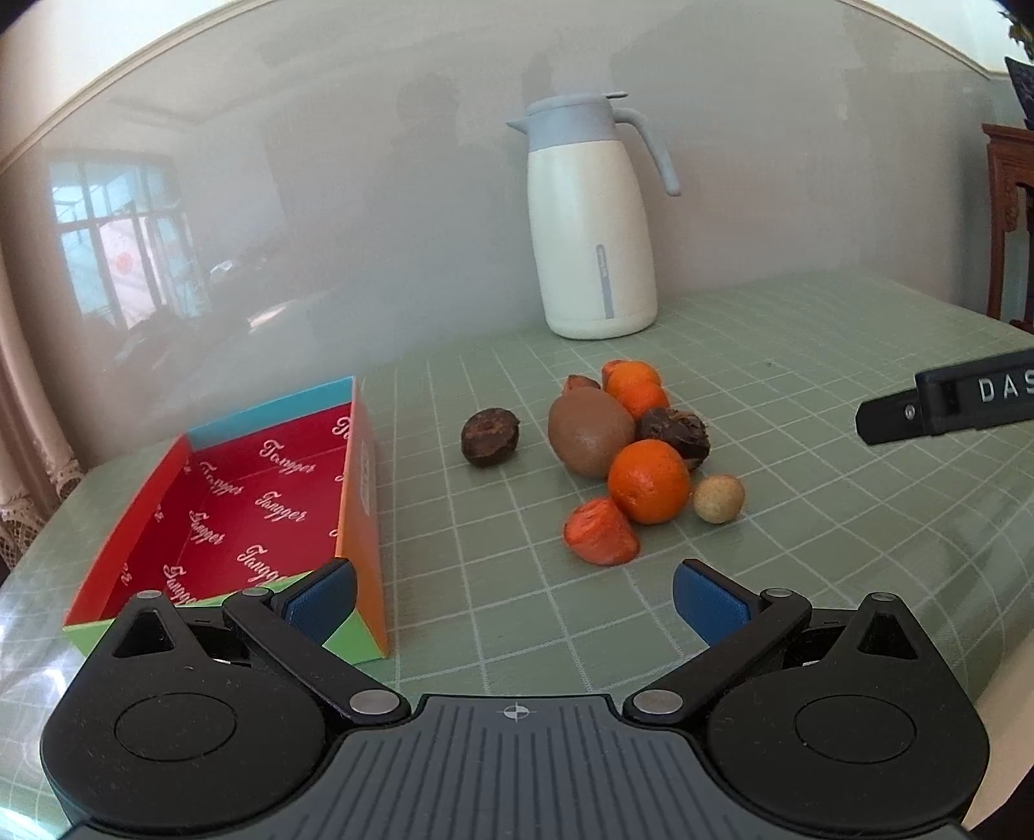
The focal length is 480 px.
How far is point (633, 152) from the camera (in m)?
0.525
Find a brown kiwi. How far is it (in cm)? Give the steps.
Pixel: (590, 427)
Opposite edges: (562, 461), (612, 397)
Span in pixels = sqrt((612 - 562)^2 + (461 - 397)^2) = 81 px
Physical span: about 4.8 cm
Distance from the camera = focal length * physical span / span in pixels = 480 * 4.8 / 81 = 28.4 cm
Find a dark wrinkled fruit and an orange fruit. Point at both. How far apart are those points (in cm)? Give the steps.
Dark wrinkled fruit: pixel (490, 435), depth: about 31.8 cm
Orange fruit: pixel (647, 479), depth: about 22.6 cm
Difference across the image: about 8.4 cm
Depth difference = 31.8 - 22.6 = 9.2 cm
Total distance = sqrt(difference across the image^2 + depth difference^2) = sqrt(8.4^2 + 9.2^2) = 12.5 cm
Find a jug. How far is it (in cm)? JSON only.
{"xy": [590, 237], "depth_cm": 44.6}
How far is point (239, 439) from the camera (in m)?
0.361
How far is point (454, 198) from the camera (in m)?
0.522
